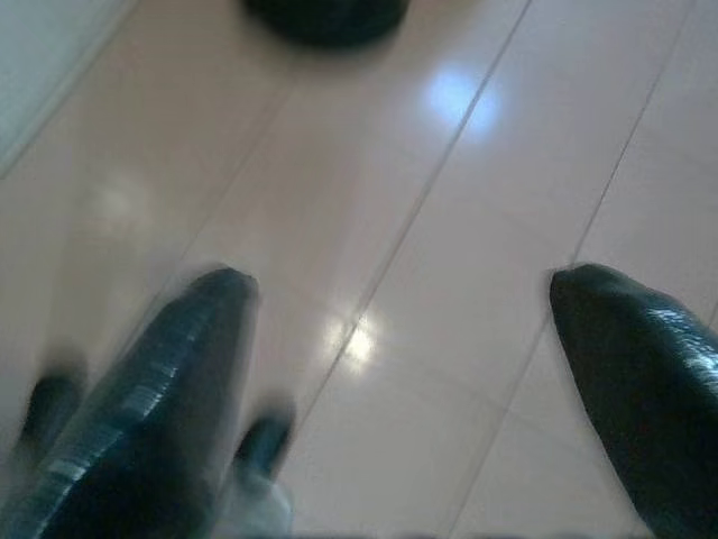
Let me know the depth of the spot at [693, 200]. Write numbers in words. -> thirty-three inches
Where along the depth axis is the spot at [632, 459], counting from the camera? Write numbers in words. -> three inches
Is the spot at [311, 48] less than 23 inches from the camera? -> no
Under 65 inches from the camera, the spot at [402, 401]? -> yes
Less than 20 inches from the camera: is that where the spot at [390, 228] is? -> no
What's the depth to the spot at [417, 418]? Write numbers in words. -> twenty-seven inches
